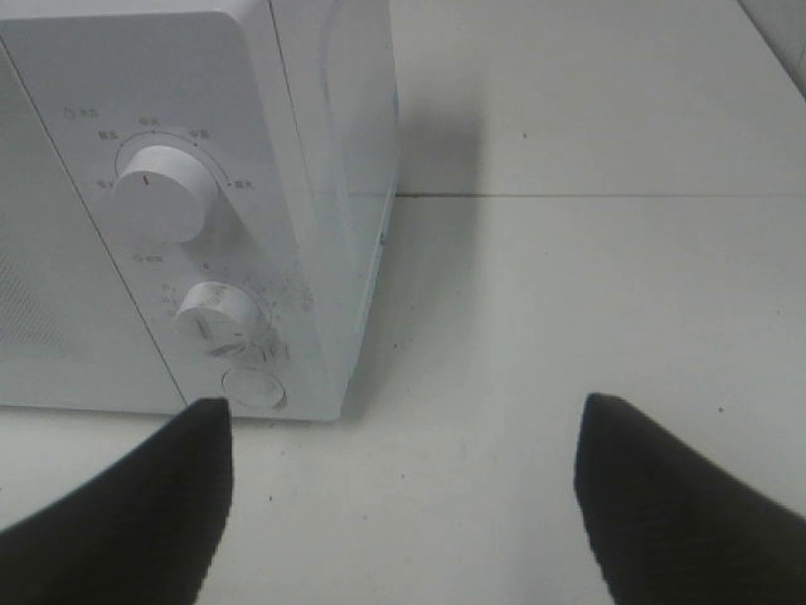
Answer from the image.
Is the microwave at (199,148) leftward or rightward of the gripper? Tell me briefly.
Pretty sure it's left.
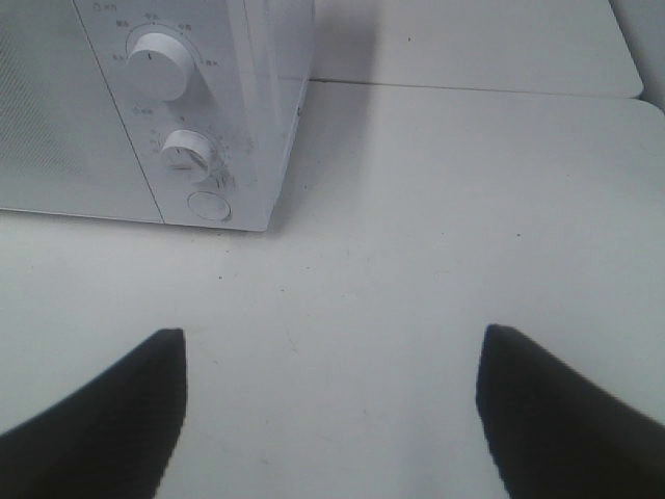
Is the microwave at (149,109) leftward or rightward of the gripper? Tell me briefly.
Pretty sure it's left.
